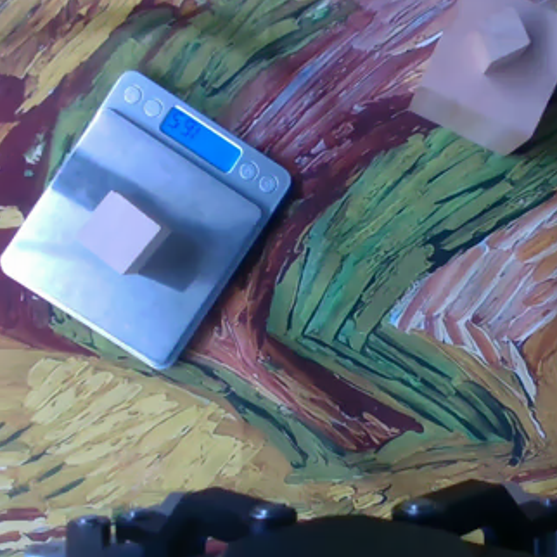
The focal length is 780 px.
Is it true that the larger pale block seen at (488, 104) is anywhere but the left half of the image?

yes

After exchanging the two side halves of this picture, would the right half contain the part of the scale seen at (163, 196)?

yes

